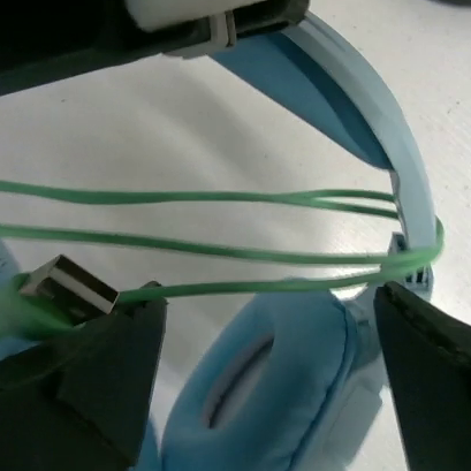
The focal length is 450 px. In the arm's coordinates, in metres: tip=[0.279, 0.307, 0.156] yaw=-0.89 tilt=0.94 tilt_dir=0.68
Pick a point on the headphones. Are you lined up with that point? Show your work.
Headphones: at (273, 413)
Going straight down, the gripper lands at: (273, 277)
Offset right in the picture ~ 0.000 m
Offset up in the picture ~ -0.038 m
Picture right, in the arm's axes = (cos(yaw), sin(yaw)) = (cos(-0.89), sin(-0.89)) = (0.629, -0.777)
Picture up, in the arm's axes = (-sin(yaw), cos(yaw)) = (0.777, 0.629)
Move = offset right * picture right + offset up * picture up = 0.000 * (0.629, -0.777) + (-0.038) * (0.777, 0.629) = (-0.030, -0.024) m
Target = tip + move = (0.279, 0.307) + (-0.030, -0.024) = (0.249, 0.283) m
Distance to move = sqrt((-0.030)**2 + (-0.024)**2) = 0.038 m
Lined up (within 0.02 m)? 0.038 >= 0.02, so no
